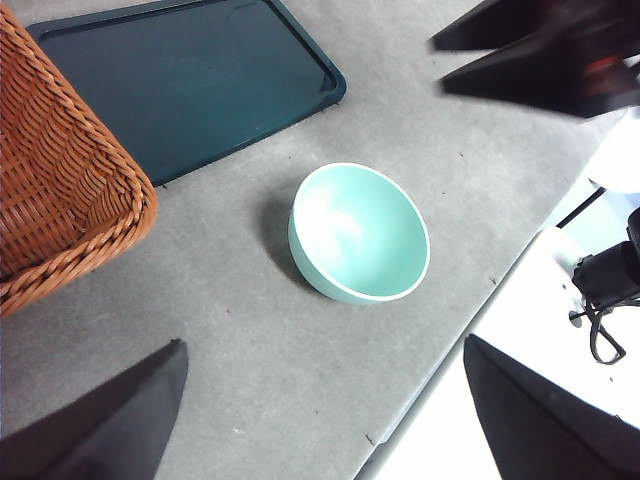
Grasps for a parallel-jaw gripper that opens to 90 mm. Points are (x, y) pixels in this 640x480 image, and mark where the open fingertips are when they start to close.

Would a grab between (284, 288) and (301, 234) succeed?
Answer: No

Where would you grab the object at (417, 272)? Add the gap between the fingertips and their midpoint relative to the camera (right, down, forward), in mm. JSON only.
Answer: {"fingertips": [[362, 243], [414, 316]], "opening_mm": 74, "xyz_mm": [51, 33, 377]}

